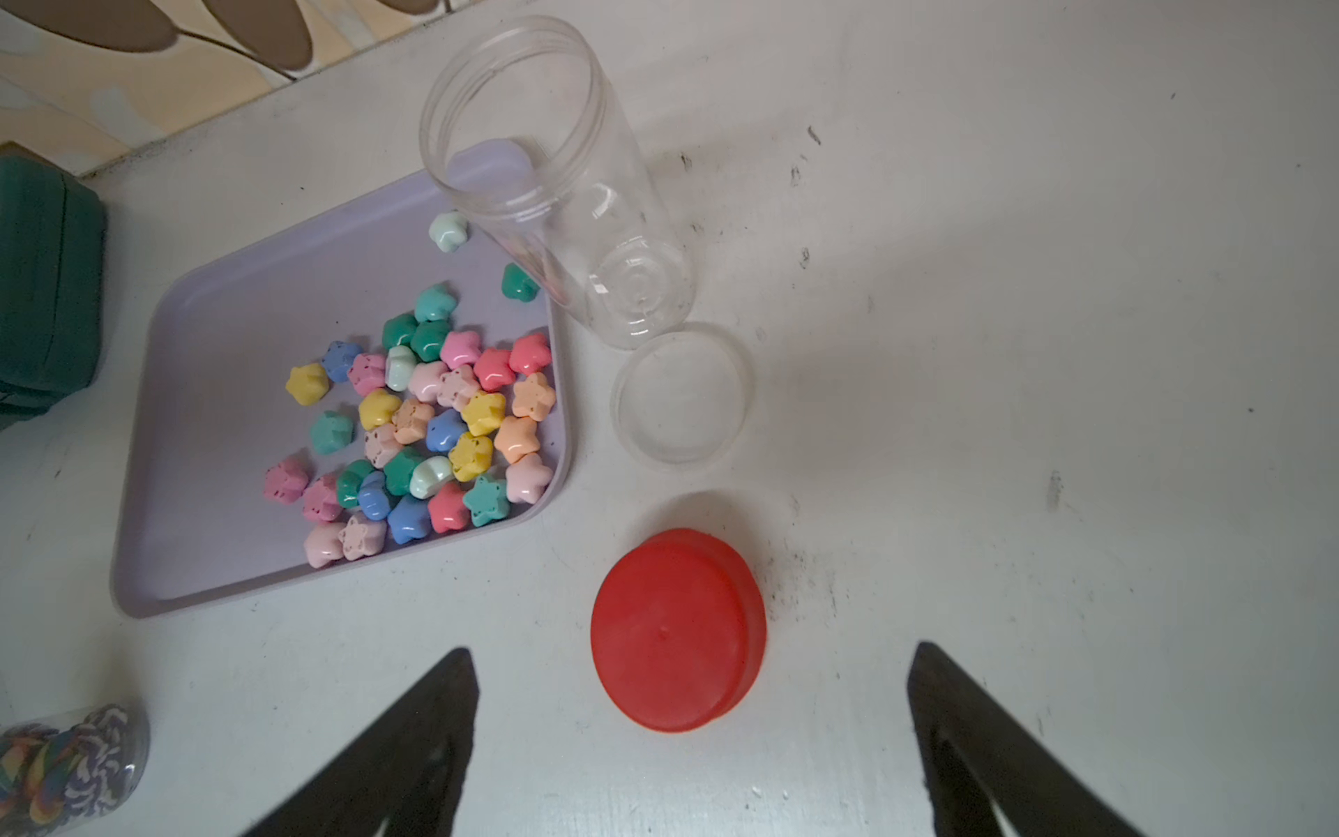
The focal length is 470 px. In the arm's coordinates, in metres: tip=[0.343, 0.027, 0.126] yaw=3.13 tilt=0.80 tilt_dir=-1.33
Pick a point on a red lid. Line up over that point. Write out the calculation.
Red lid: at (676, 630)
Spot straight below the gripper: (739, 626)
Error right in the picture ≈ -0.024 m
Error up in the picture ≈ -0.002 m
Picture right, in the arm's axes = (cos(yaw), sin(yaw)) = (cos(3.13), sin(3.13)) = (-1.000, 0.012)
Picture up, in the arm's axes = (-sin(yaw), cos(yaw)) = (-0.012, -1.000)
Move = error right × picture right + error up × picture up = -0.024 × (-1.000, 0.012) + (-0.002) × (-0.012, -1.000) = (0.024, 0.002) m
Target = tip + move = (0.343, 0.027) + (0.024, 0.002) = (0.367, 0.029) m
Length of the move = √(0.024² + 0.002²) = 0.024 m
Lined up before the move (within 0.02 m)? 0.024 ≥ 0.02, so no
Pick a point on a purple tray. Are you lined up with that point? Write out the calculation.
Purple tray: at (217, 378)
Spot straight below the gripper: (739, 626)
Error right in the picture ≈ -0.360 m
Error up in the picture ≈ 0.132 m
Picture right, in the arm's axes = (cos(yaw), sin(yaw)) = (cos(3.13), sin(3.13)) = (-1.000, 0.012)
Picture up, in the arm's axes = (-sin(yaw), cos(yaw)) = (-0.012, -1.000)
Move = error right × picture right + error up × picture up = -0.360 × (-1.000, 0.012) + 0.132 × (-0.012, -1.000) = (0.358, -0.136) m
Target = tip + move = (0.343, 0.027) + (0.358, -0.136) = (0.701, -0.109) m
Length of the move = √(0.358² + (-0.136)²) = 0.383 m
Lined up (within 0.02 m)? 0.383 ≥ 0.02, so no
